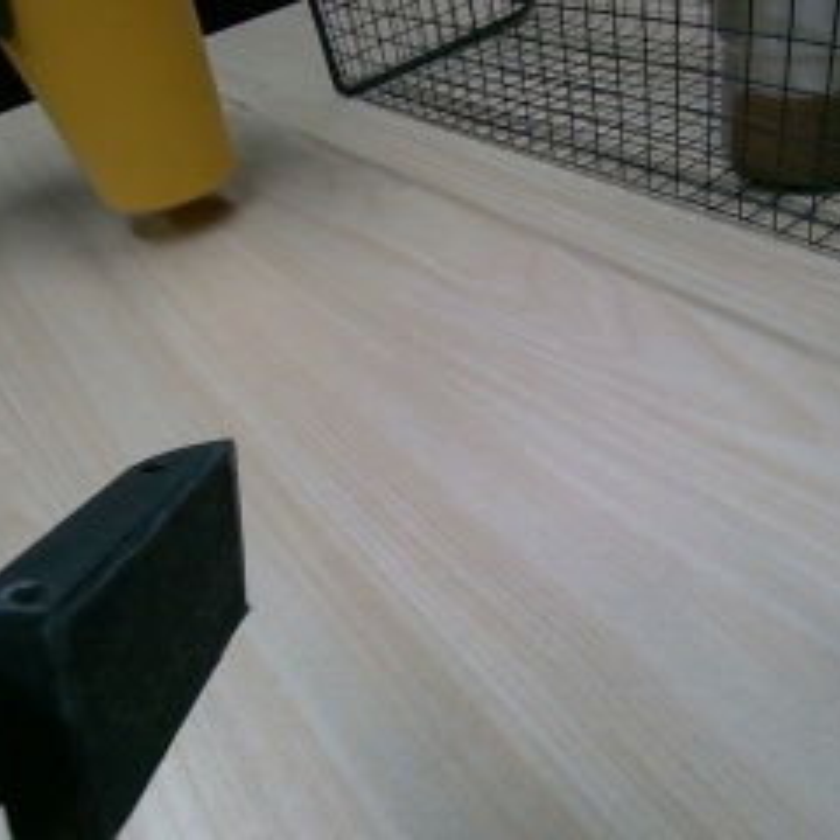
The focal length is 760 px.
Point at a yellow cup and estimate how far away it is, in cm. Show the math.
Location: (110, 61)
Edges: (51, 117), (213, 72)
Size in the image = sqrt((213 - 51)**2 + (117 - 72)**2) = 168 px
Actual size ~ 6.2 cm
Depth = focal length * actual size / size in the image = 760 * 6.2 / 168 = 28.0 cm
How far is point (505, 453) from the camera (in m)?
0.200
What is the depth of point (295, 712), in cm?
15.6
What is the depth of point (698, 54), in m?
0.383
